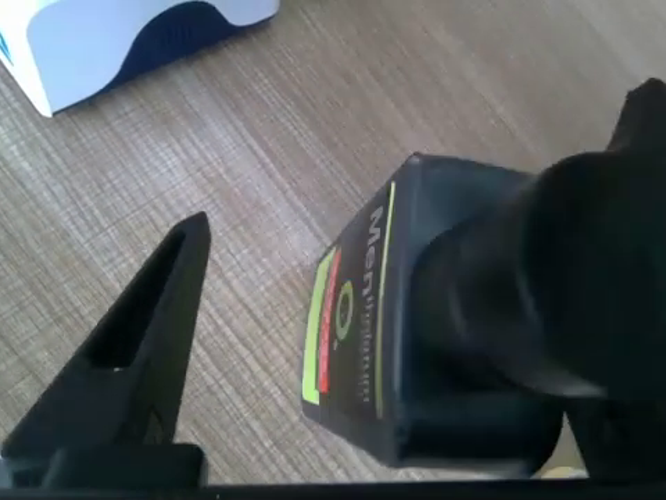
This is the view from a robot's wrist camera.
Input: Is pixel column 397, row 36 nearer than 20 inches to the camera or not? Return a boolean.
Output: True
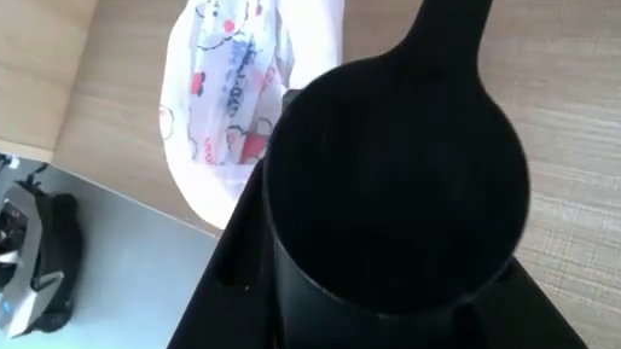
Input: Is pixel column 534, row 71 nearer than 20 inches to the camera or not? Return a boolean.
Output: True
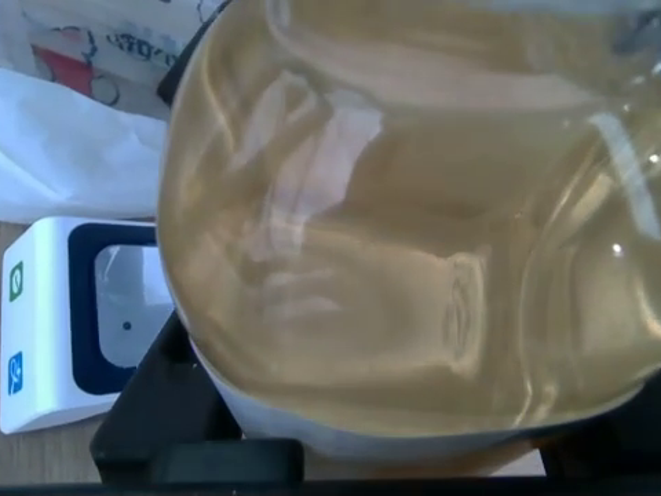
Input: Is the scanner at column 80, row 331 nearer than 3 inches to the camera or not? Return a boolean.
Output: False
